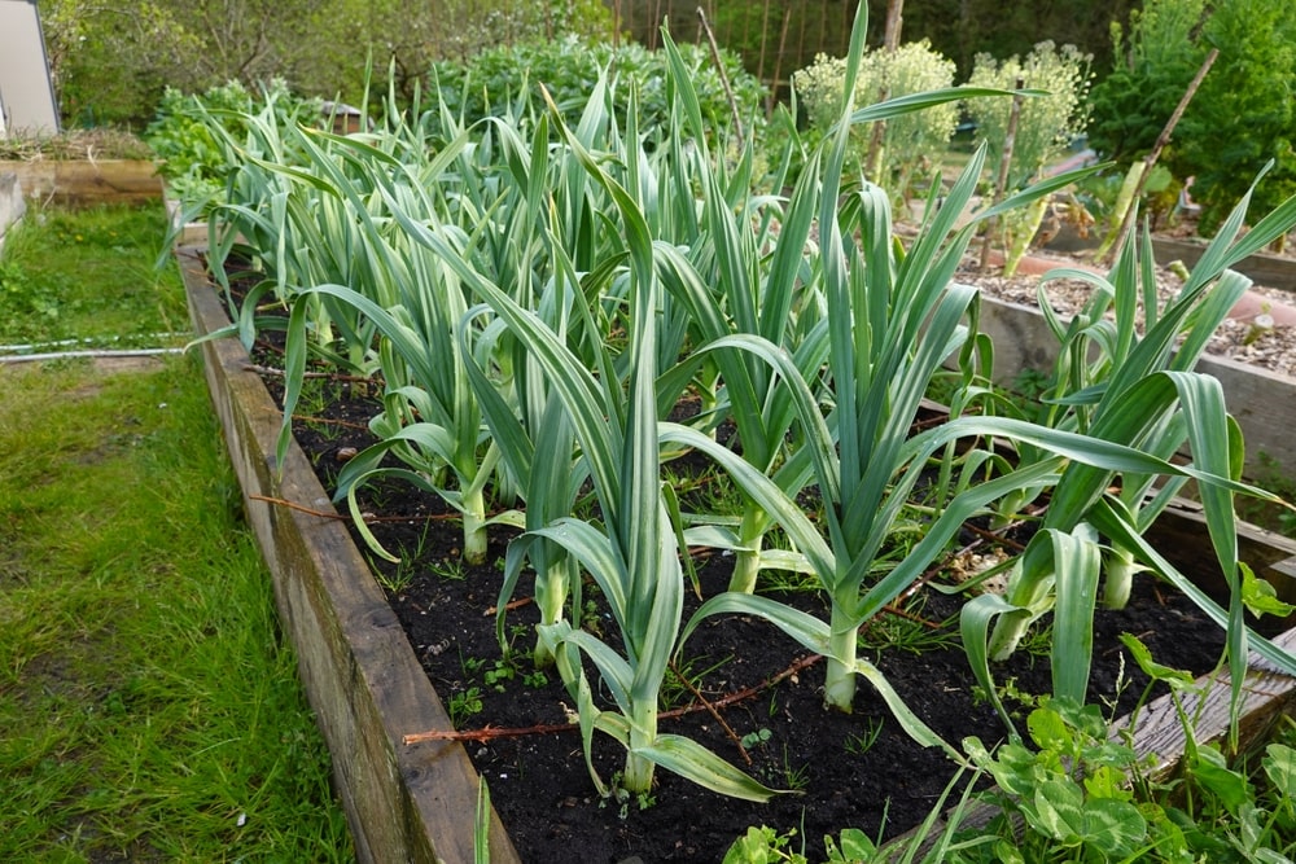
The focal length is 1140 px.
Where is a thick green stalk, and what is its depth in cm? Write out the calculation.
Pixel: (551, 596)
Opposite edges: (541, 667), (559, 551)
Size in pixels = √((559 − 541)² + (667 − 551)²) = 117 px
Actual size ≈ 17.1 cm
Depth = focal length × actual size / size in pixels = 1140 × 17.1 / 117 = 166.6 cm
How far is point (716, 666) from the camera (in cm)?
171.0
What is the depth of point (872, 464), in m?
1.521
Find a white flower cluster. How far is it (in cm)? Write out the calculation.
Pixel: (893, 83)
Opposite edges: (802, 69), (953, 134)
Size in pixels = √((953 − 802)² + (134 − 69)²) = 164 px
Actual size ≈ 62.1 cm
Depth = focal length × actual size / size in pixels = 1140 × 62.1 / 164 = 431.7 cm
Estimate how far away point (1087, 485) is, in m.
1.555
